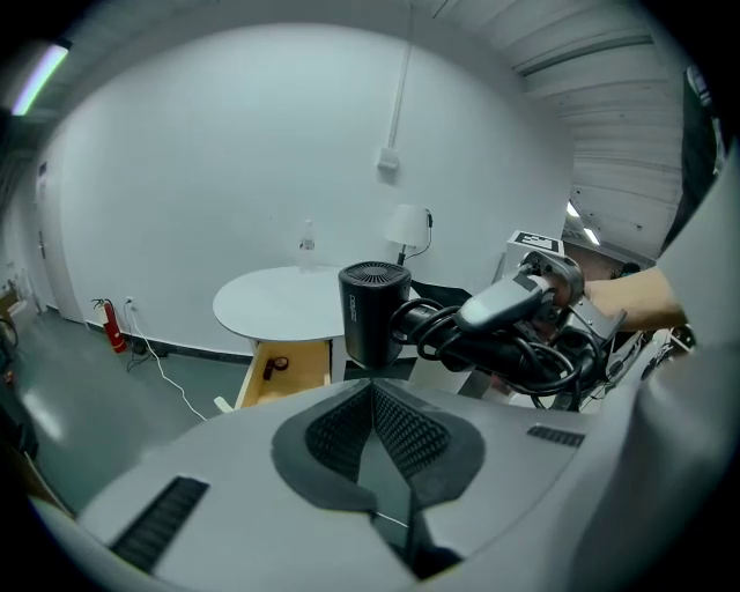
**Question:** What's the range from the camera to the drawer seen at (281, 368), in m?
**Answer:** 0.521 m

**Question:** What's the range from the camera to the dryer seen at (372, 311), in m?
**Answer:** 0.148 m

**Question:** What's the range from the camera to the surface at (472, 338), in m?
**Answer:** 0.118 m

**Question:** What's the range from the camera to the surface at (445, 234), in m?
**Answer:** 0.940 m

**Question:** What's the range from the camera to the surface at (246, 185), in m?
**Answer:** 0.639 m

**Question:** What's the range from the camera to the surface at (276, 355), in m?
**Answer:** 0.547 m

